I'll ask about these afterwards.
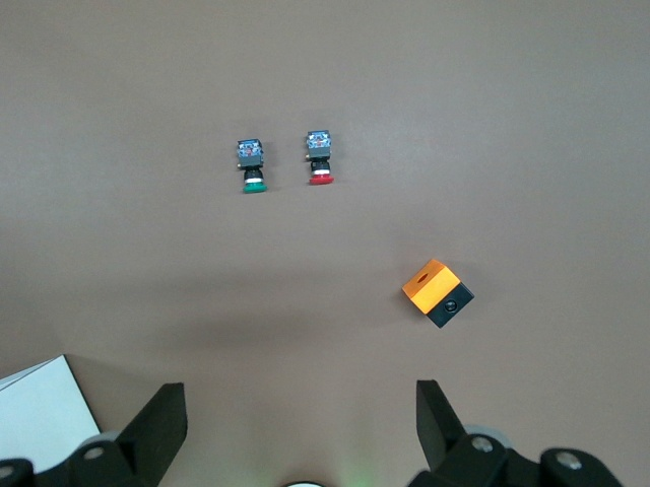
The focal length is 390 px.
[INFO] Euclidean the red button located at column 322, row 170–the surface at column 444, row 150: 0.199 m
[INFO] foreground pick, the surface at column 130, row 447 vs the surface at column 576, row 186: The surface at column 130, row 447
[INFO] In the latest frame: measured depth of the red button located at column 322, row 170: 0.608 m
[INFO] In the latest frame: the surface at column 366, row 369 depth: 0.674 m
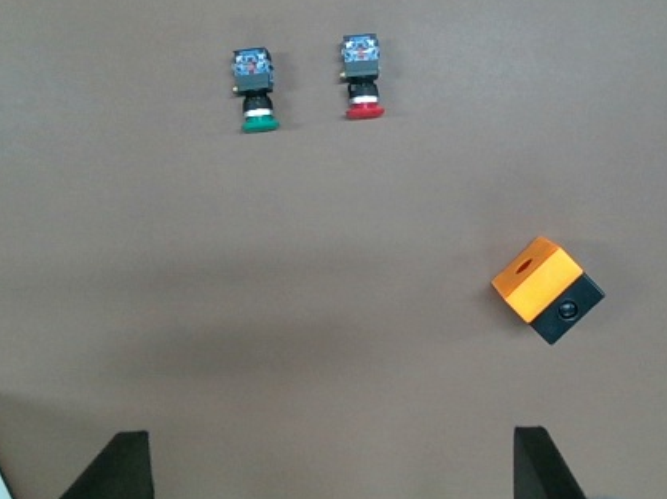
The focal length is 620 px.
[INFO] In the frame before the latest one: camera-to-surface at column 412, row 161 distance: 0.629 m
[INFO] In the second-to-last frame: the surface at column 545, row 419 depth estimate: 0.682 m
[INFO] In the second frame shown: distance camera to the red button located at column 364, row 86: 0.600 m
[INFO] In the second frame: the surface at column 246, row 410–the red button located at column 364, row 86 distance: 0.371 m
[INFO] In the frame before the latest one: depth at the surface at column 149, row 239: 0.648 m
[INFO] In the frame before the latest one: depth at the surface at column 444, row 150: 0.626 m
